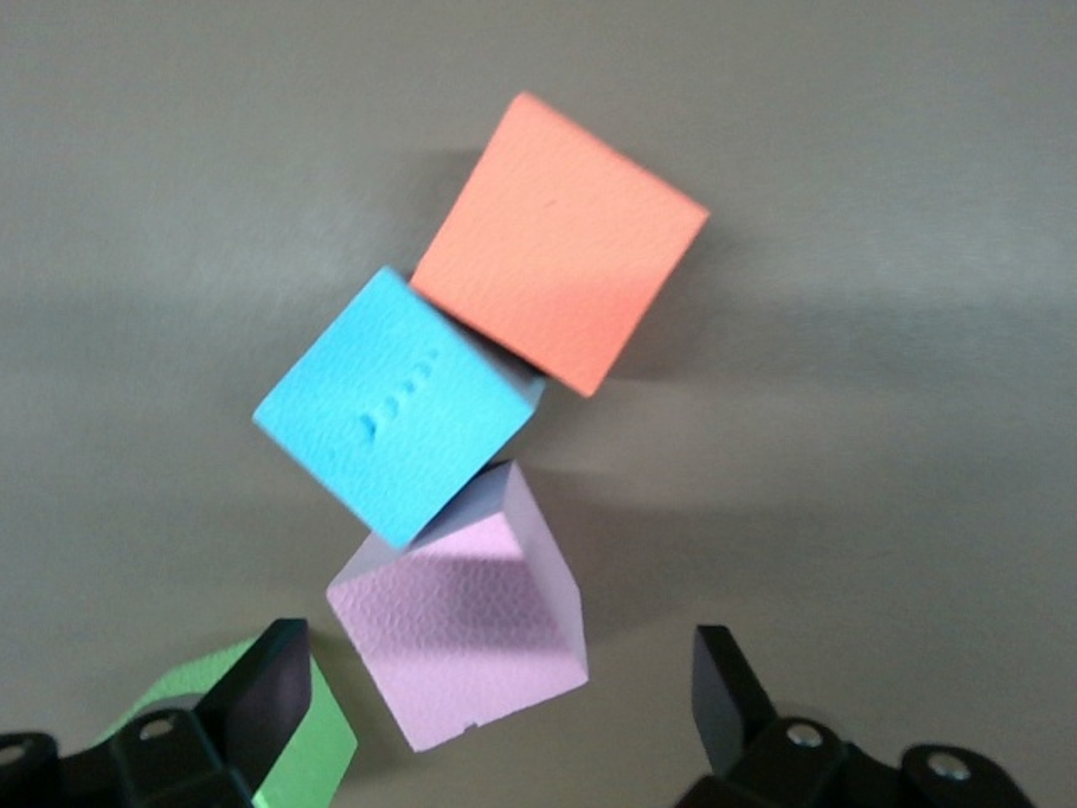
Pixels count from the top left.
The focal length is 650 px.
> If a divider were set up midway between the orange block @ column 559, row 243 and the light blue block @ column 397, row 404, which compartment would the light blue block @ column 397, row 404 end up in, from the camera's view: right or left?
left
> Suppose the light blue block @ column 397, row 404 gets towed away from the orange block @ column 559, row 243. Which side of the light blue block @ column 397, row 404 is at the back, right or left?
right
> If you crop this photo a little at a time from the bottom edge, which of the purple block @ column 461, row 623 or the light blue block @ column 397, row 404 gets cut off first?
the purple block
> If objects were handed over in order from the top of the image to the bottom, which of the light blue block @ column 397, row 404 or the orange block @ column 559, row 243 would be handed over last?
the light blue block
